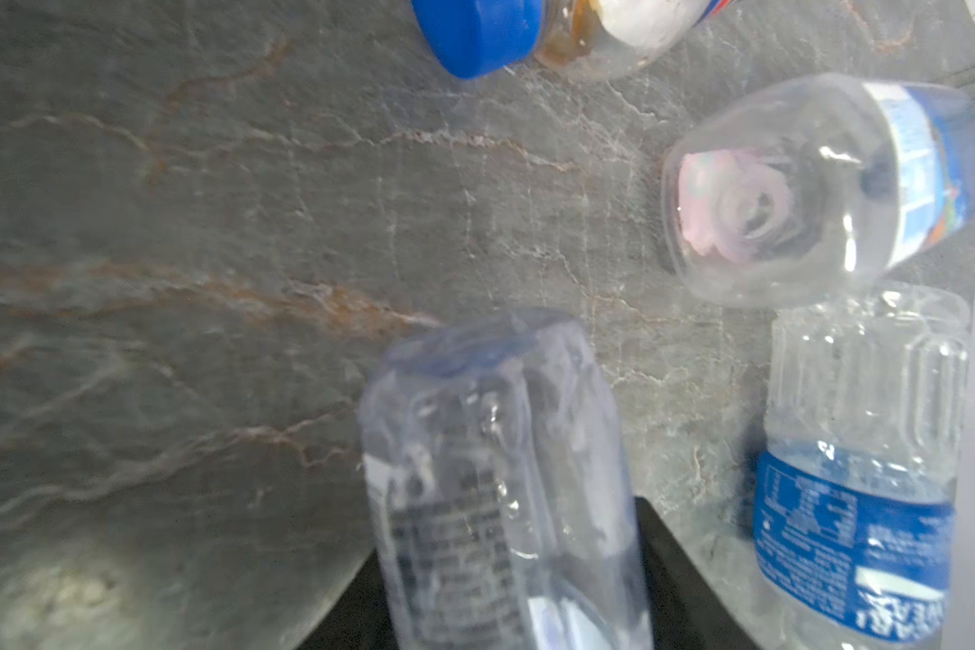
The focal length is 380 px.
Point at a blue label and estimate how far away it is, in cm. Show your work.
Pixel: (851, 550)
Edge pixels: (829, 617), (864, 493)
Apparent size = sqrt((864 - 829)^2 + (617 - 493)^2) = 129 px
Real size: about 4.6 cm
Depth = focal length * real size / apparent size = 380 * 4.6 / 129 = 13.6 cm
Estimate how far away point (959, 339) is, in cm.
14.4
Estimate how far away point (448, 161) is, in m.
0.113
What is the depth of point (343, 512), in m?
0.099
